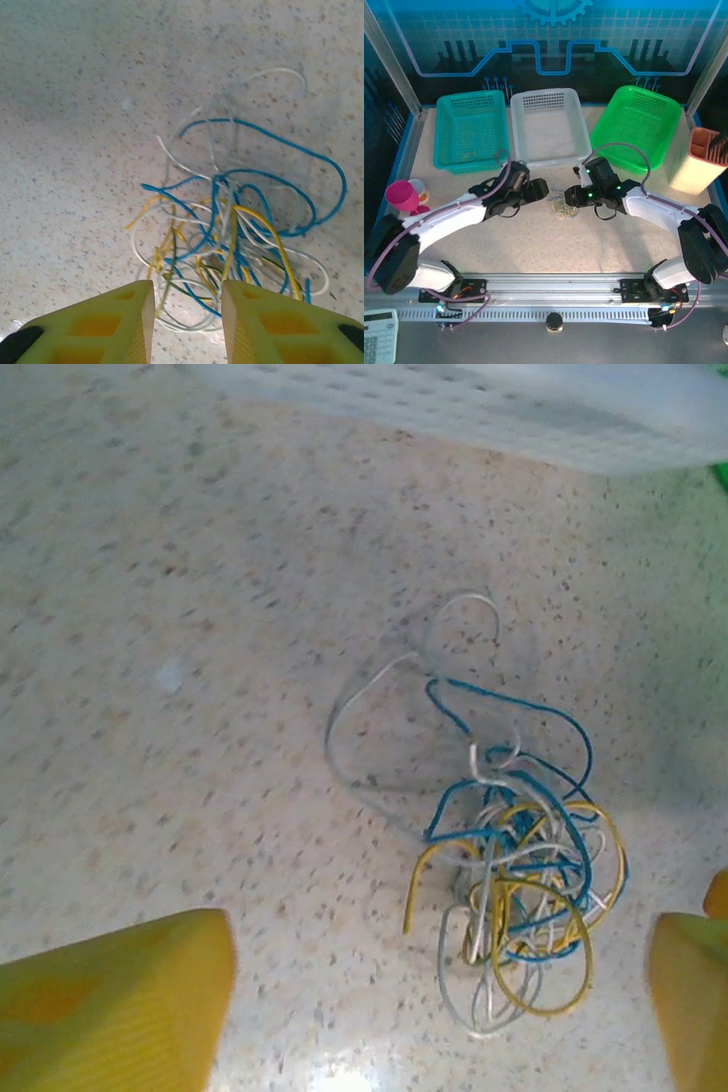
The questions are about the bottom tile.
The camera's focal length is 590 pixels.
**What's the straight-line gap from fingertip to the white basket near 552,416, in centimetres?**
The separation between the fingertips and the white basket near 552,416 measures 16.0 cm.

